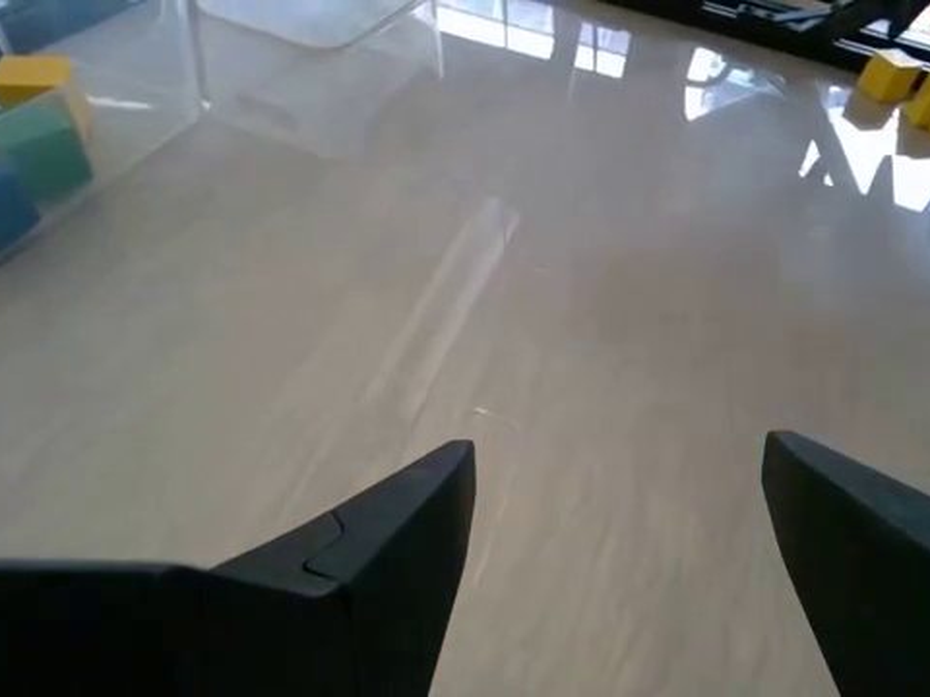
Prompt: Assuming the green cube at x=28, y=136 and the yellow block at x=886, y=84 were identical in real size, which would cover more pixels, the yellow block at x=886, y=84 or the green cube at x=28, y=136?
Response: the green cube

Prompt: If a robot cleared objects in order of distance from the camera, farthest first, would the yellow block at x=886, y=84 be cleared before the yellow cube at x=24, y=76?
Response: yes

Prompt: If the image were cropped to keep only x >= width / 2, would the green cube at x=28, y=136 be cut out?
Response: yes

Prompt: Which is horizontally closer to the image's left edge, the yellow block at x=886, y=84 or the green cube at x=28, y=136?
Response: the green cube

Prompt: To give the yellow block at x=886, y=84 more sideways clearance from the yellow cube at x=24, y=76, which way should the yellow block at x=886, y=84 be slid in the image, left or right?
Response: right

